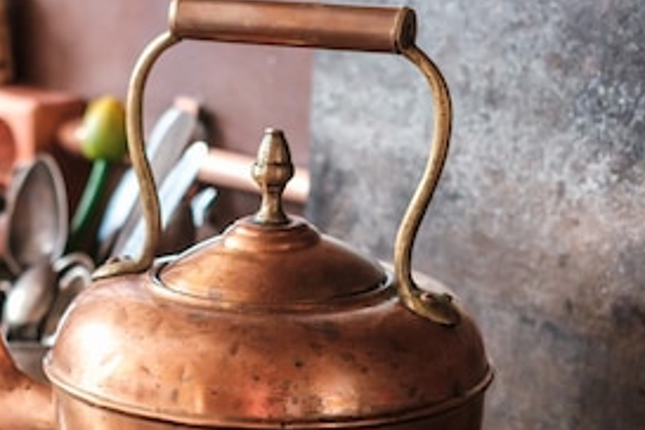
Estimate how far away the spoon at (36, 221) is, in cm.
135.3
